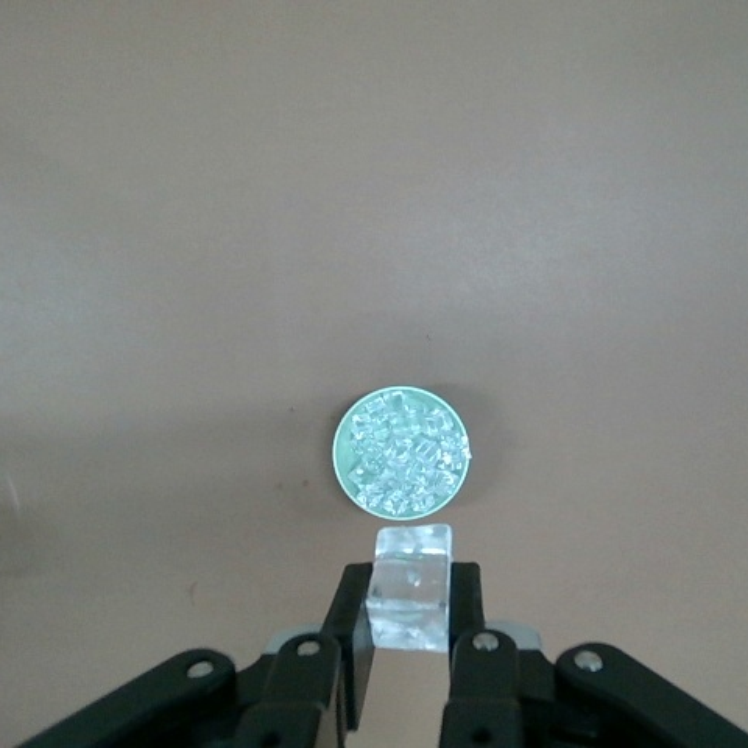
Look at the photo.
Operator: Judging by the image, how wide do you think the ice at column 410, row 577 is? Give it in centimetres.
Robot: Approx. 1.9 centimeters
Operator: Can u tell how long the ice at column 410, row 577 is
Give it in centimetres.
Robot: Approx. 3.3 centimeters
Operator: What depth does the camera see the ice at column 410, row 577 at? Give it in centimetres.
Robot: Approx. 14.7 centimeters
